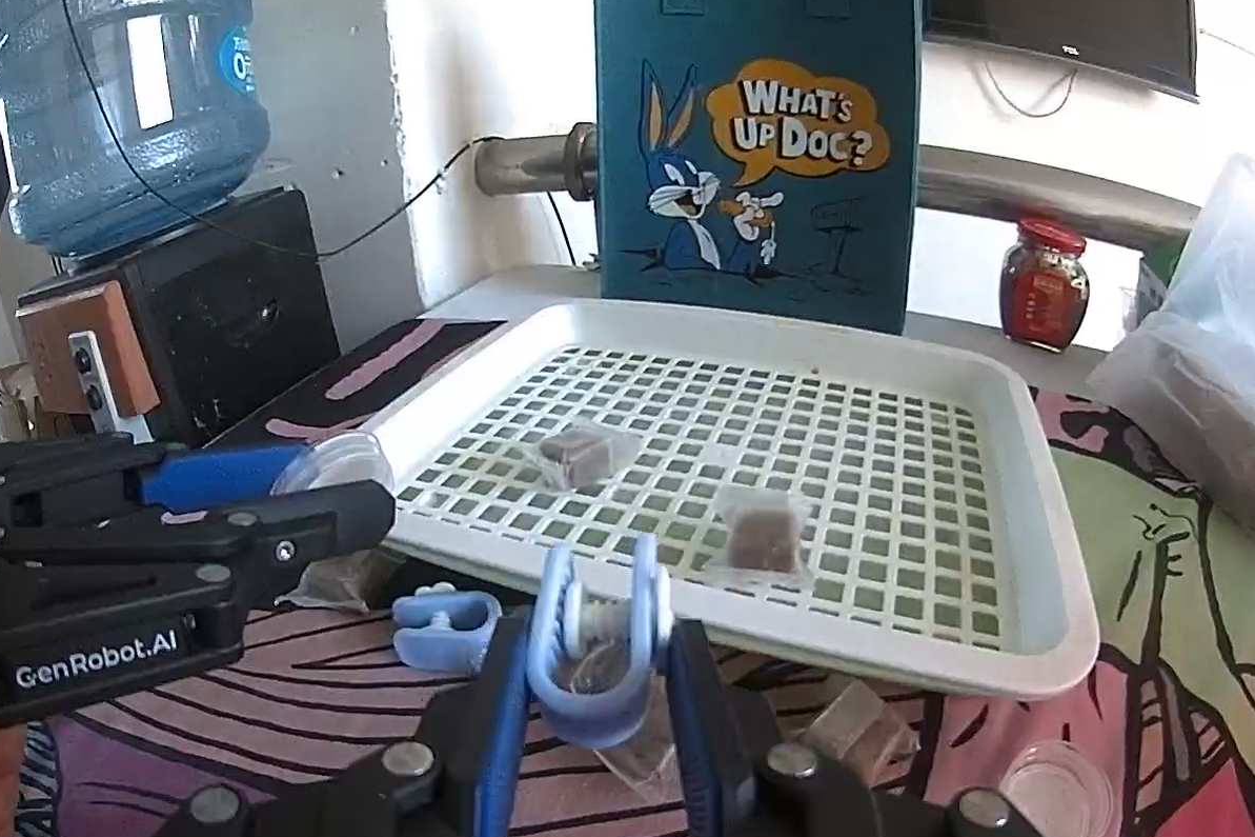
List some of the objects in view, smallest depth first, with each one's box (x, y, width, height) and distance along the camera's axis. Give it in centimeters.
white plastic basket tray: [367, 301, 731, 397]; 23.4 cm
red glass jar: [999, 216, 91, 135]; 41.6 cm
black box: [20, 188, 321, 258]; 45.7 cm

